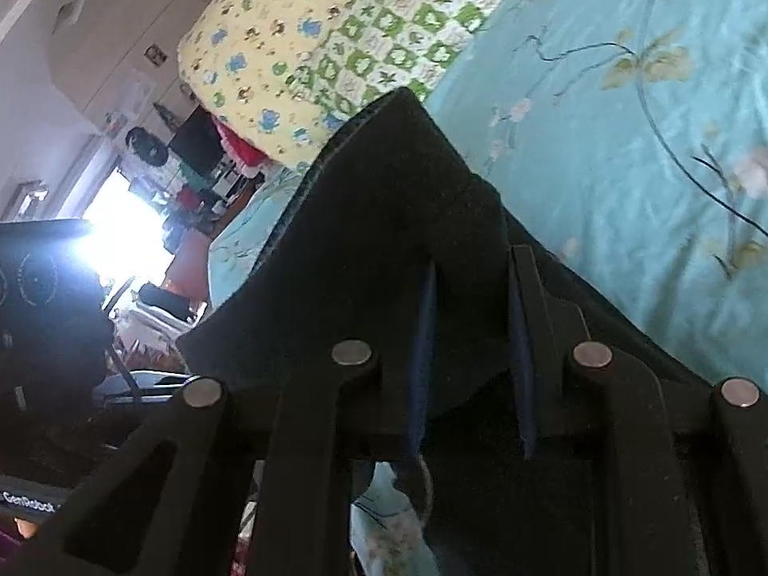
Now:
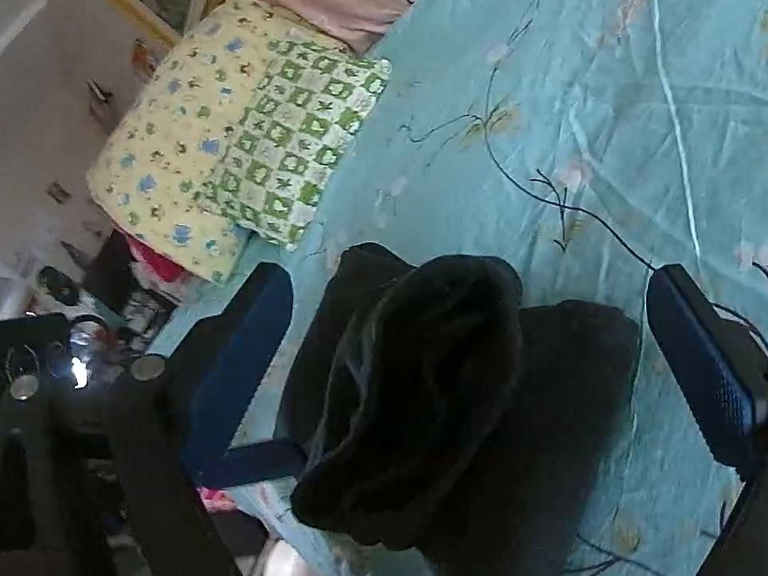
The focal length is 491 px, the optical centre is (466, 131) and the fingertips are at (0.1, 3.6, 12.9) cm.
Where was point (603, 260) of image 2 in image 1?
out of view
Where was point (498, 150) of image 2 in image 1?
[654, 103]
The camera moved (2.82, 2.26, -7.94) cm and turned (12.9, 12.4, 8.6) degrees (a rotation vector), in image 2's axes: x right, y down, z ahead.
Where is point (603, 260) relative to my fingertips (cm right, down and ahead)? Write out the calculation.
Same point in image 1: out of view, so can't triangulate
Estimated depth ≈ 21.9 cm
Right of the camera ≈ 6.4 cm
Down from the camera ≈ 6.1 cm
Offset = (right, down, depth) − fingertips = (6.4, 6.1, 21.9) − (0.1, 3.6, 12.9) = (6.3, 2.5, 9.0) cm
Would closing now pinch that exact spot? no
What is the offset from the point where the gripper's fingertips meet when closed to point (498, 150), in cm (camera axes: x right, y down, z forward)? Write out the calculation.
Same point in image 1: (654, 103)
Lens distortion: too large to triangulate
Estimated depth ≈ 38.9 cm
Right of the camera = (x − centre x) × depth / focal length = (498 − 466) × 38.9 / 491 = 2.5 cm
Down from the camera = (y − centre y) × depth / focal length = (150 − 131) × 38.9 / 491 = 1.5 cm
Offset = (right, down, depth) − fingertips = (2.5, 1.5, 38.9) − (0.1, 3.6, 12.9) = (2.4, -2.1, 26.0) cm
Would closing now pinch that exact spot? no
